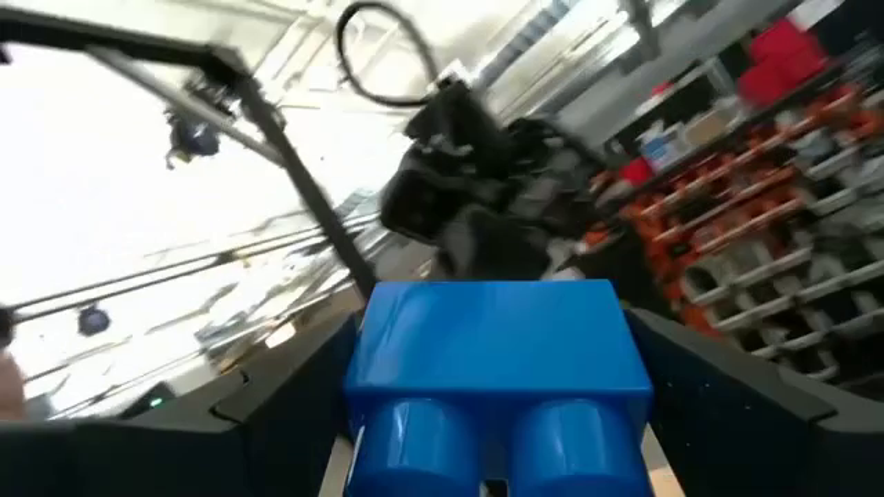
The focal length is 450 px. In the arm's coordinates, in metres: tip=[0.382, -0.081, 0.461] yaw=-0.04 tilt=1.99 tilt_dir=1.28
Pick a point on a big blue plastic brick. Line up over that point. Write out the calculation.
Big blue plastic brick: pixel (499, 385)
Spot straight below the gripper: (487, 326)
Error right in the picture ~ -0.005 m (measured in the arm's xy plane; from this camera angle, the point appears right of the landing spot)
Error up in the picture ~ -0.020 m
Picture right, in the arm's axes = (cos(yaw), sin(yaw)) = (cos(-0.04), sin(-0.04)) = (0.999, -0.040)
Picture up, in the arm's axes = (-sin(yaw), cos(yaw)) = (0.040, 0.999)
Move = error right * picture right + error up * picture up = -0.005 * (0.999, -0.040) + (-0.020) * (0.040, 0.999) = (-0.006, -0.020) m
New position = tip + move = (0.382, -0.081) + (-0.006, -0.020) = (0.376, -0.101) m
Distance to move = sqrt((-0.006)**2 + (-0.020)**2) = 0.021 m
Lined up already (within 0.02 m)? 0.021 >= 0.02, so no
